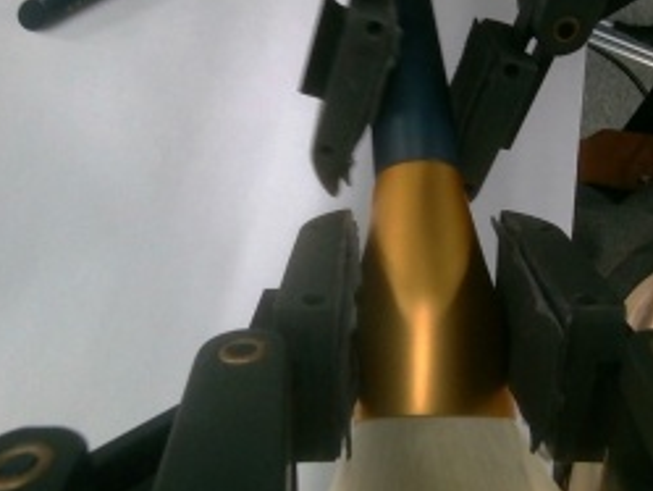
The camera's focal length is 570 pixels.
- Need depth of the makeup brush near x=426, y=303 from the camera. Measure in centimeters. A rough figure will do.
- 8 cm.
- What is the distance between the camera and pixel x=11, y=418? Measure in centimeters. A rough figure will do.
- 16 cm.
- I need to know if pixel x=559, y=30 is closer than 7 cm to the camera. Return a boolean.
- False
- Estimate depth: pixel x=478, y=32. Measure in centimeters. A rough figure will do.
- 10 cm.
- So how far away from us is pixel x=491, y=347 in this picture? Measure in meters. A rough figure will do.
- 0.08 m.
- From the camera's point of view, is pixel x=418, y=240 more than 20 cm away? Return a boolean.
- False
